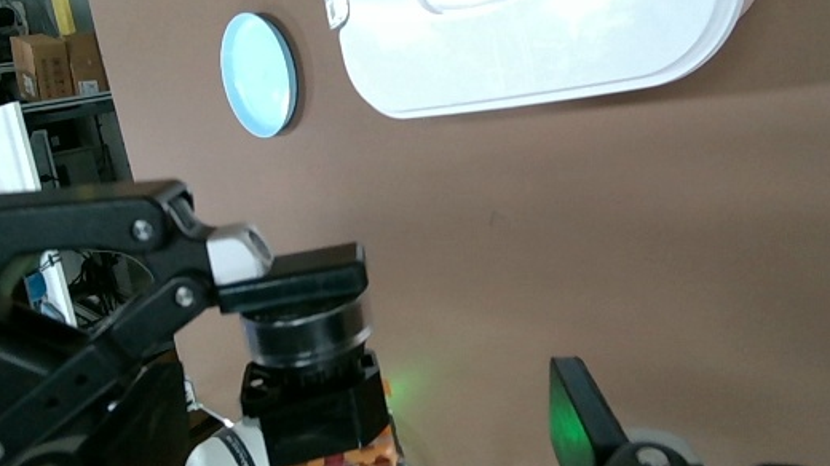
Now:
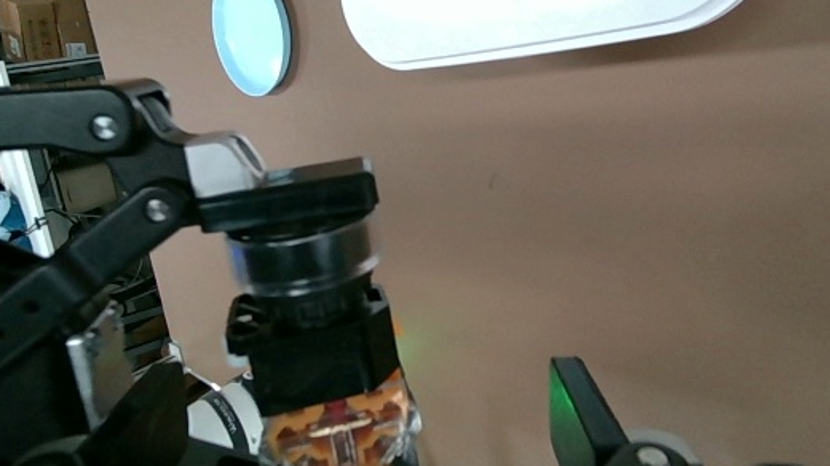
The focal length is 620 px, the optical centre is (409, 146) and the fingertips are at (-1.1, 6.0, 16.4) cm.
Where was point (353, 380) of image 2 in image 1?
[349, 437]
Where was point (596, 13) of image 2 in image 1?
[577, 68]
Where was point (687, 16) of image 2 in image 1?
[661, 72]
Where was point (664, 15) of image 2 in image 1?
[641, 70]
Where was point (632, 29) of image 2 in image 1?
[612, 83]
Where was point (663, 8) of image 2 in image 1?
[639, 65]
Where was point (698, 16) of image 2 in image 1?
[671, 72]
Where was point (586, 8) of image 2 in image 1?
[568, 65]
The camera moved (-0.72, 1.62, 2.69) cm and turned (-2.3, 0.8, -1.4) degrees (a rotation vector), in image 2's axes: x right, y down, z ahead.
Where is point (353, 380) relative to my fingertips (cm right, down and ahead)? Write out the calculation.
Match in image 1: (349, 437)
Lens distortion: small, but the point shifts too little to triangulate reliably
Depth ~ 13.0 cm
Right of the camera = (x - centre x) * depth / focal length = (353 - 409) * 13.0 / 620 = -1.2 cm
Down from the camera = (y - centre y) * depth / focal length = (380 - 146) * 13.0 / 620 = 4.9 cm
From the fingertips = (right, down, depth) - fingertips = (-1.2, 4.9, 13.0) - (-1.1, 6.0, 16.4) = (-0.1, -1.1, -3.4) cm
Between the fingers? maybe
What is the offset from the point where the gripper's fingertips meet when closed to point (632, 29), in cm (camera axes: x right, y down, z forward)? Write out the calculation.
Match in image 1: (612, 83)
Lens distortion: small
Without the rotation = (612, 83) rotated by (2.3, -0.8, 1.4) degrees = (605, 63)
Shift in y = 63 - 29 = 34 px
Pixels from centre = 63 - 146 = -83 px
Depth = (focal length * move down - pixels from centre * move ahead) / shift = (620 * 1.62 - (-83) * 2.69) / 34 = (1004.4 - (-223.27)) / 34 = 1227.67 / 34 = 36.1 cm
Right of the camera = (x - centre x) * depth / focal length = (632 - 409) * 36.1 / 620 = 13.0 cm
Down from the camera = (y - centre y) * depth / focal length = (29 - 146) * 36.1 / 620 = -6.8 cm
From the fingertips = (right, down, depth) - fingertips = (13.0, -6.8, 36.1) - (-1.1, 6.0, 16.4) = (14.1, -12.8, 19.7) cm
Between the fingers? no
